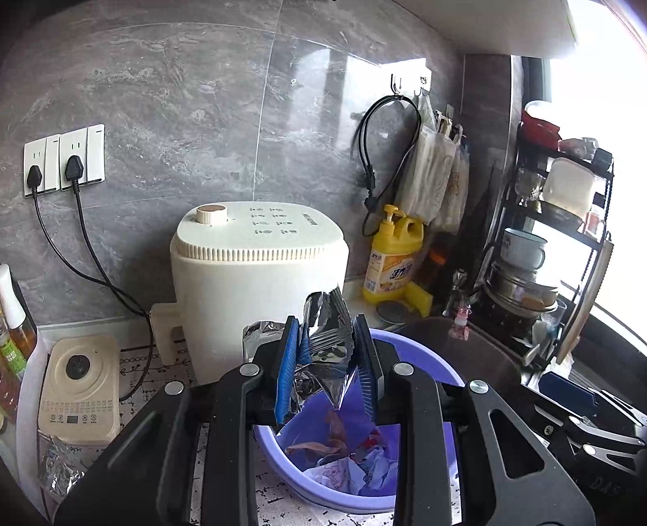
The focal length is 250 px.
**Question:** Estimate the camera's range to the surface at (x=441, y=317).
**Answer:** around 597 millimetres

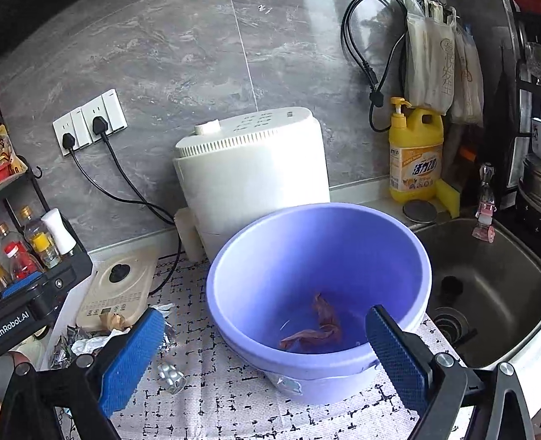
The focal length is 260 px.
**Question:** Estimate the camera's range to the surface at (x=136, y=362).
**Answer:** around 79 millimetres

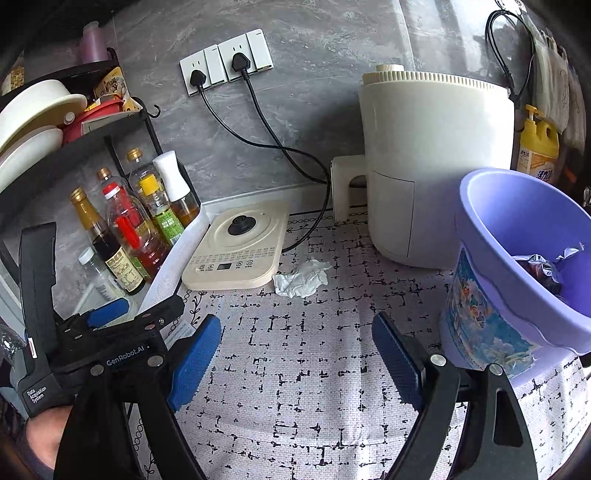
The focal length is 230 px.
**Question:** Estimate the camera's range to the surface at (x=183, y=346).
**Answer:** around 83 millimetres

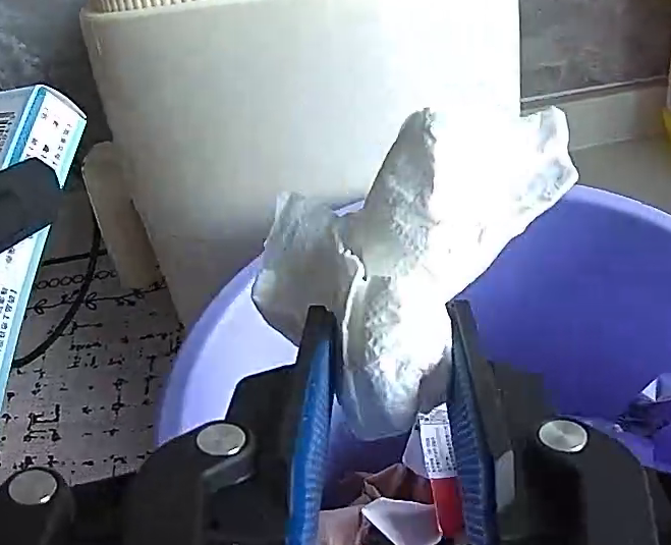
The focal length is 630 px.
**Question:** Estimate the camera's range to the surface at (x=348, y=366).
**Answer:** around 115 millimetres

